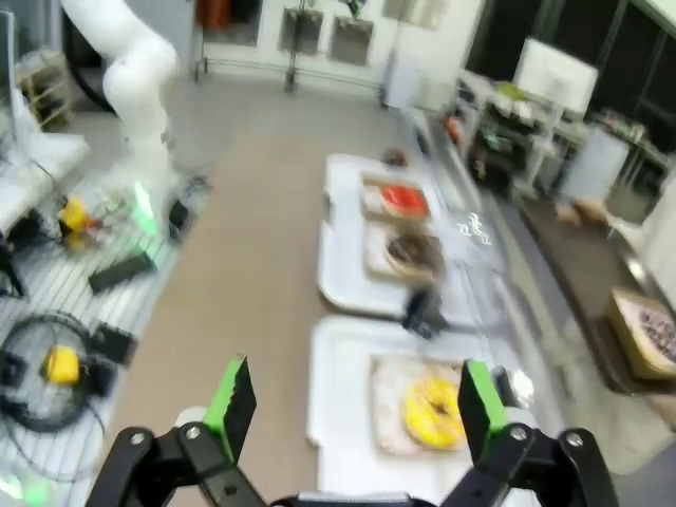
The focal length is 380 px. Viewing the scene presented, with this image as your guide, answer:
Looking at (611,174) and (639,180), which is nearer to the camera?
(611,174)

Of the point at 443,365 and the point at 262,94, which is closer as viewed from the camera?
the point at 443,365

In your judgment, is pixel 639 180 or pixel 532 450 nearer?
pixel 532 450

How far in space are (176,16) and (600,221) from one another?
394.3 centimetres

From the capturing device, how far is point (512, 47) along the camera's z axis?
3081 millimetres

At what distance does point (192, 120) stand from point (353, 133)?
1.32 meters

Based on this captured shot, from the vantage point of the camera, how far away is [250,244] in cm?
64.9

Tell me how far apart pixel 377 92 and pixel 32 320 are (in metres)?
3.86

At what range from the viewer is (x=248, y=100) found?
3.24m

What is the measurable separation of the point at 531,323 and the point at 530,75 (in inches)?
112.63

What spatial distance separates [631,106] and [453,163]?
4150 millimetres

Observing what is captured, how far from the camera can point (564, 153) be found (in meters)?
3.08

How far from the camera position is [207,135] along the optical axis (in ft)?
8.52

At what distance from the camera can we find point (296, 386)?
47.2 centimetres

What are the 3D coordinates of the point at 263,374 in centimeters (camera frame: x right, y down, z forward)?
(-9.8, 14.5, 47.4)

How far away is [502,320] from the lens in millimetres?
364

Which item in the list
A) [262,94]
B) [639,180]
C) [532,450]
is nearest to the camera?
[532,450]

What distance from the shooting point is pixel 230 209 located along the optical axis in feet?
2.33

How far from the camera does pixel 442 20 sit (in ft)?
10.37

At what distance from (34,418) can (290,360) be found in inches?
17.94

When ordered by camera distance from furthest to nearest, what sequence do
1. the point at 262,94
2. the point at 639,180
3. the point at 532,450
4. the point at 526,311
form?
the point at 639,180
the point at 262,94
the point at 526,311
the point at 532,450

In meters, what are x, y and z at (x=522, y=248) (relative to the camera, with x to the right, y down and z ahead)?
(1.268, -0.091, 2.448)

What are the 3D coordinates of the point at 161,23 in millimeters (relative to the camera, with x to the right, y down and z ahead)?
(-1769, -2364, 2985)
